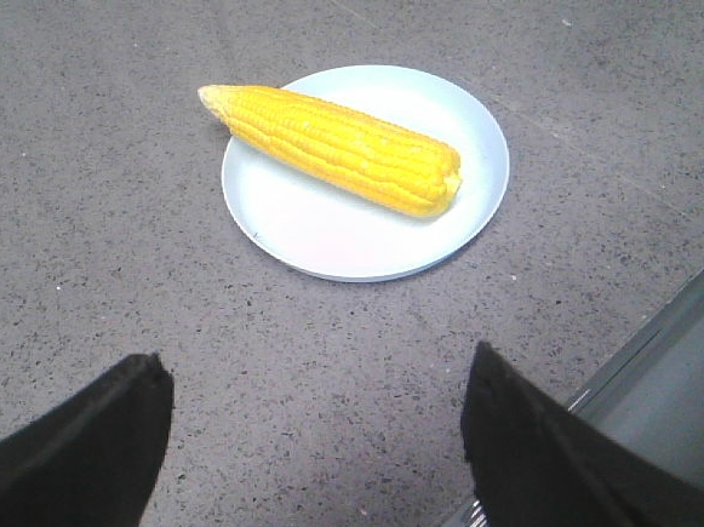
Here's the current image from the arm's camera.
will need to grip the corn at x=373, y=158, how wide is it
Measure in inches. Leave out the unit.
1.8
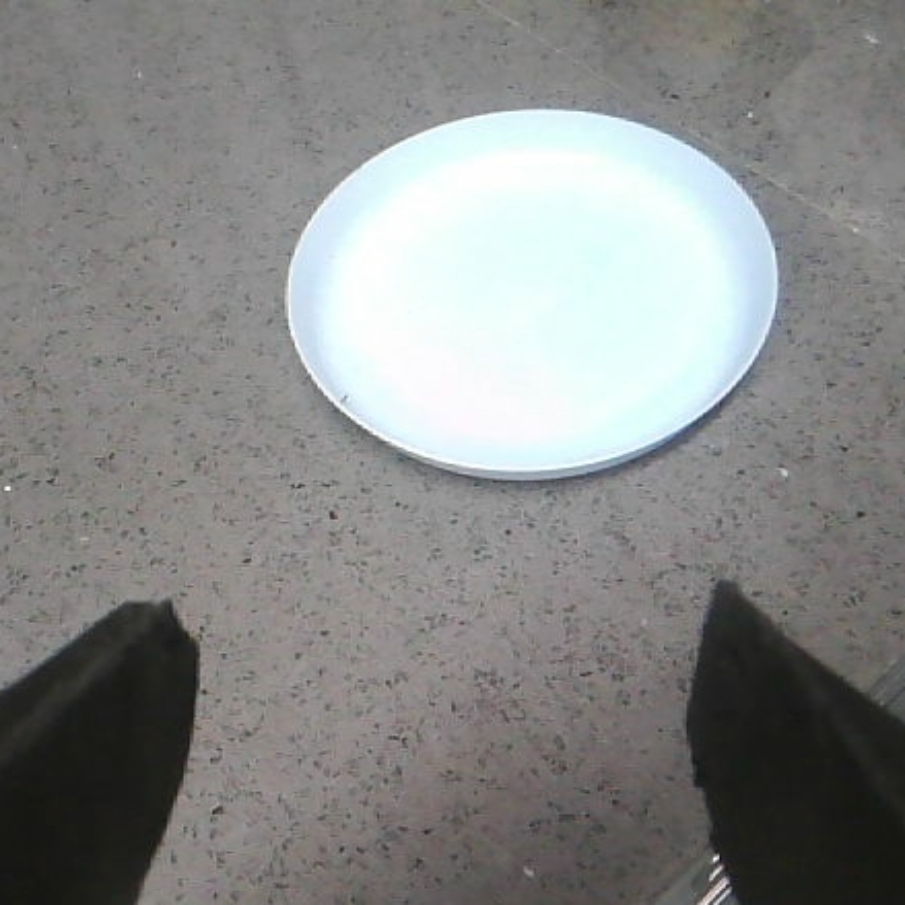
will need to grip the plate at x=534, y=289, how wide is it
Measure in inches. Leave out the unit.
7.2
